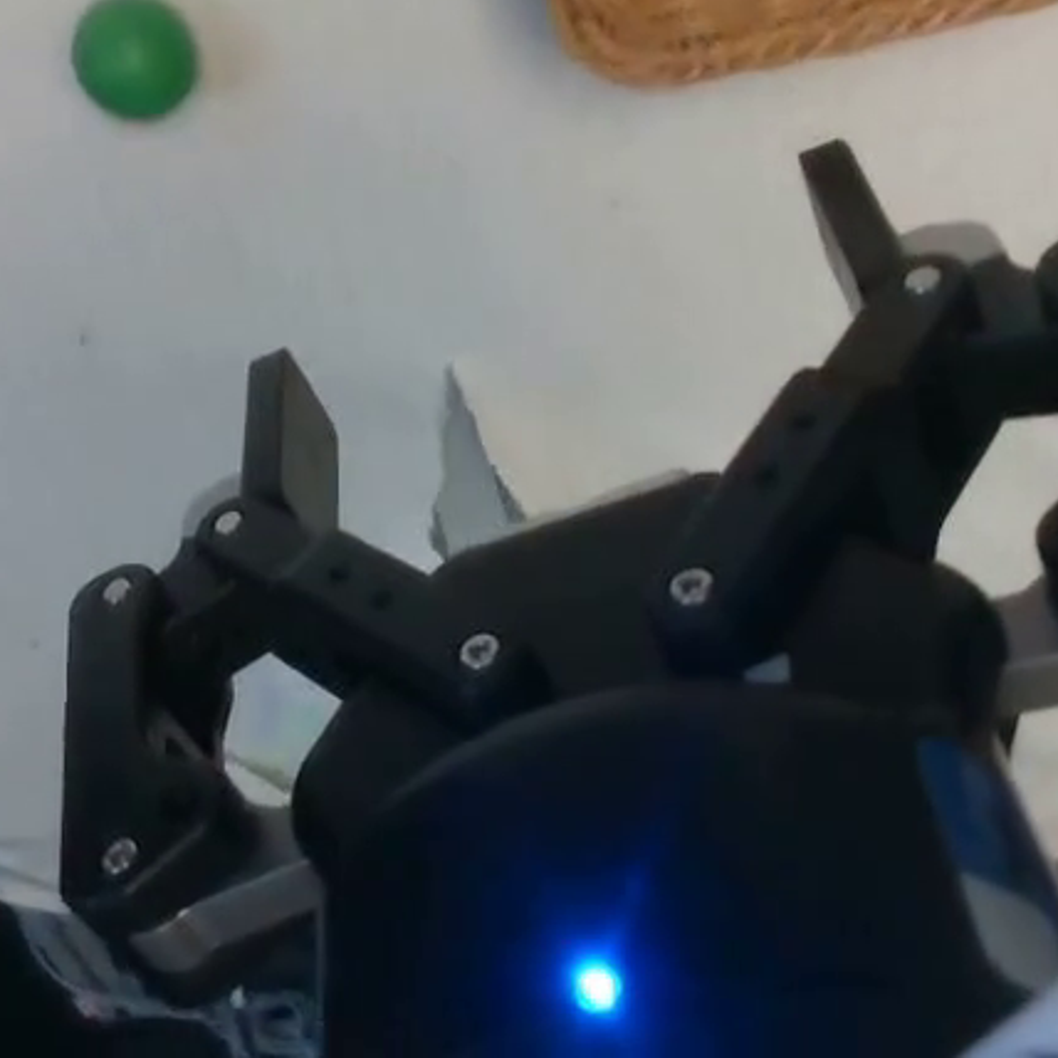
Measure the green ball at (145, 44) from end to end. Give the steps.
Real span ≈ 4.2 cm
Opposite edges: (91, 98), (177, 13)
Apparent span = √((177 − 91)² + (98 − 13)²) = 121 px
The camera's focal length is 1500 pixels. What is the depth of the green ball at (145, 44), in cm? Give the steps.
Depth = focal length × real span / apparent span = 1500 × 4.2 / 121 = 52.1 cm
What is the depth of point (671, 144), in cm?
56.4
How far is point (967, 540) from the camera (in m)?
0.692
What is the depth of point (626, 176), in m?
0.574
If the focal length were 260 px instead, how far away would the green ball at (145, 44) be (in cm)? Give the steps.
Depth = focal length × real span / apparent span = 260 × 4.2 / 121 = 9.0 cm
